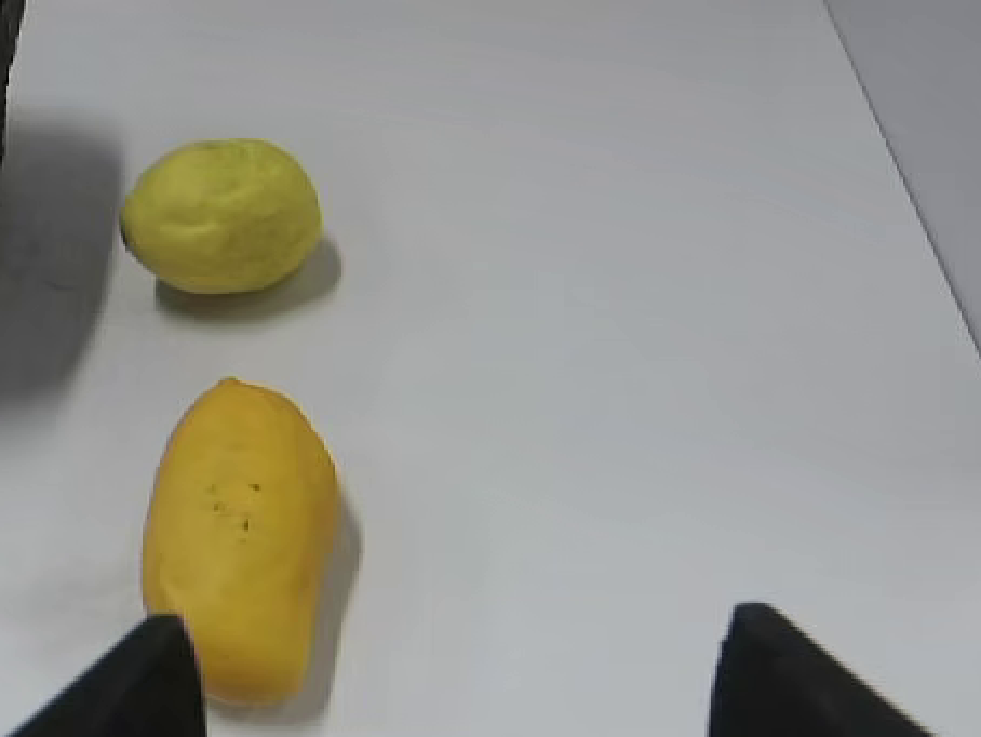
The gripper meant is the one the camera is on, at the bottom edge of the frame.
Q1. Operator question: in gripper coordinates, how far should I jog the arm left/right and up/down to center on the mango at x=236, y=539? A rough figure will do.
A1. left: 7 centimeters, down: 8 centimeters

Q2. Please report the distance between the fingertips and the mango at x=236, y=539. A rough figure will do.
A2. approx. 21 centimeters

